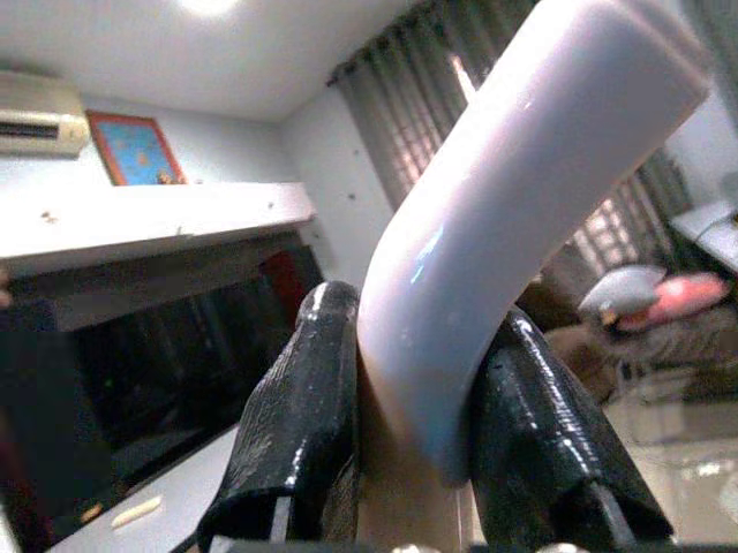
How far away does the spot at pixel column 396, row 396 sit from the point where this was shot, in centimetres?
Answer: Roughly 6.9 cm
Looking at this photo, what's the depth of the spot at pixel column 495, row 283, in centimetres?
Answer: Roughly 6.4 cm
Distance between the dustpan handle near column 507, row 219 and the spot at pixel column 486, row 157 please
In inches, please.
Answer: Roughly 0.4 in
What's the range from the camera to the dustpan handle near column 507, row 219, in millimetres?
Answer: Roughly 63 mm
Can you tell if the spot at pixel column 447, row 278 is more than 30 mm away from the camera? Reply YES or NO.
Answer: YES
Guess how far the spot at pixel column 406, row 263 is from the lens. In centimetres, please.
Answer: Roughly 6.7 cm
